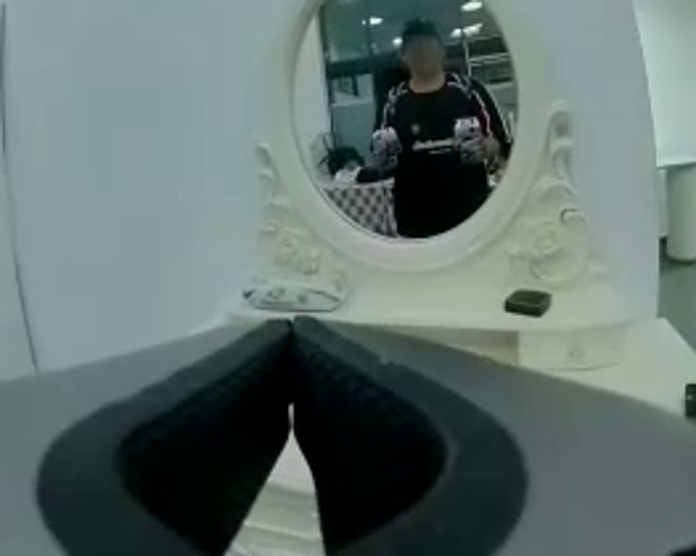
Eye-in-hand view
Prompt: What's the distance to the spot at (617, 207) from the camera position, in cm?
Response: About 66.8 cm from the camera.

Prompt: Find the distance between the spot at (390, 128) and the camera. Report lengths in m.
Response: Roughly 0.770 m.

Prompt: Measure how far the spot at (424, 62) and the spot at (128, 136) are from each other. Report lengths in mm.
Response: 813 mm or so.

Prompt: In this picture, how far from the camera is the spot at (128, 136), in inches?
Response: 37.5 in, roughly.

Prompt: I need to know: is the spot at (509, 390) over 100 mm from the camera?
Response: no

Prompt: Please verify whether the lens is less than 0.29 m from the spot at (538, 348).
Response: no

